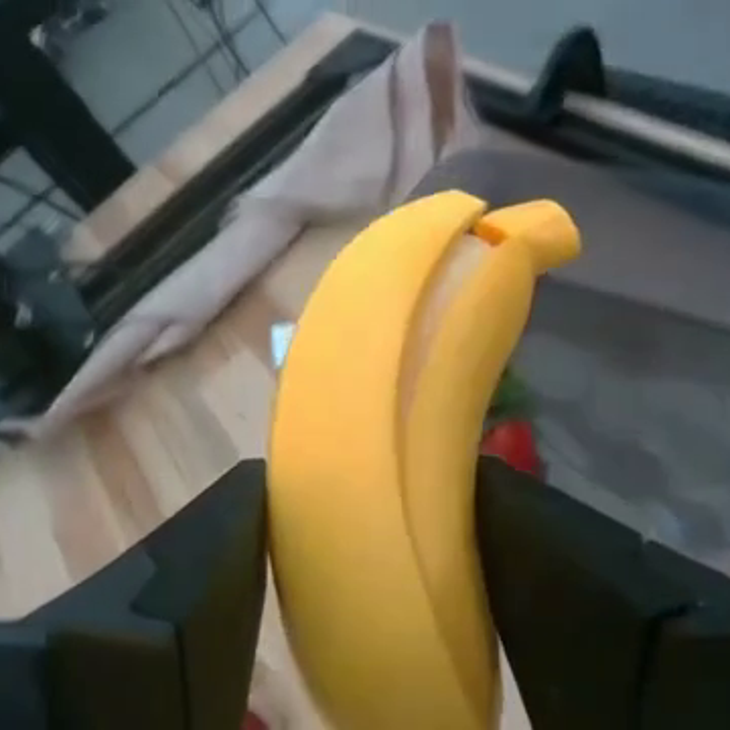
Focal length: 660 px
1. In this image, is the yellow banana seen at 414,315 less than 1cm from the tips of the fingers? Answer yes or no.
No
